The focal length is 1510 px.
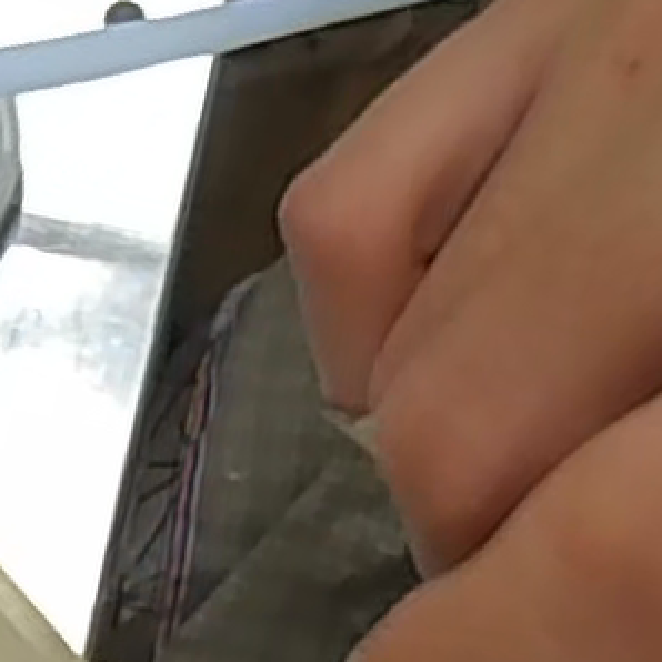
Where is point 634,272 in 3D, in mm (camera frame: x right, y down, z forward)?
(23, -5, 116)

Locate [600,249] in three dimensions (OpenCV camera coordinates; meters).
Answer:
(0.021, -0.006, 0.118)

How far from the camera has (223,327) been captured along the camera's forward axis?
1.562 ft

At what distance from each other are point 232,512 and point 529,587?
0.351m

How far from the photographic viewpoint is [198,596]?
17.70 inches

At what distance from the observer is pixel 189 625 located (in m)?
0.447

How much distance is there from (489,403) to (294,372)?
1.113 ft

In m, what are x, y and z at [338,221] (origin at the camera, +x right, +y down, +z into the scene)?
(0.001, -0.010, 0.143)

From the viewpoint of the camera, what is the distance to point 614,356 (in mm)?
116

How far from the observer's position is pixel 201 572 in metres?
0.448

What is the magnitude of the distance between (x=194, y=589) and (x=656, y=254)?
1.147 feet

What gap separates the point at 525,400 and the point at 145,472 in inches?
13.45

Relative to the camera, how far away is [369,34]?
4.038 ft

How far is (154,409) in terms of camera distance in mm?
458

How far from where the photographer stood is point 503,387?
0.116 meters

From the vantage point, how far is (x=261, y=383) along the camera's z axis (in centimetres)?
45.5
